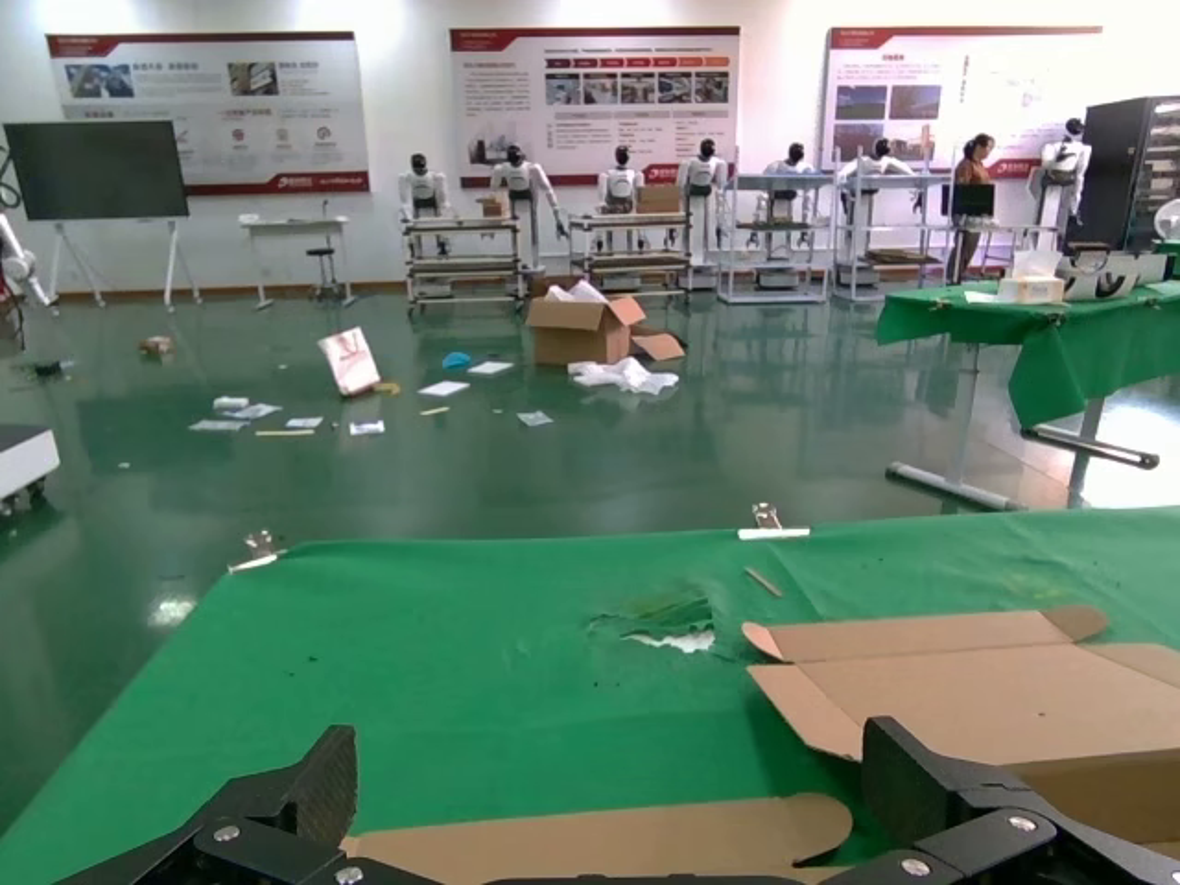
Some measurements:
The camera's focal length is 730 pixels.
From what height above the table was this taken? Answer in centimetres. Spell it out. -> thirty-four centimetres
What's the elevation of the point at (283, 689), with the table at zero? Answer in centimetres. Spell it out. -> zero centimetres
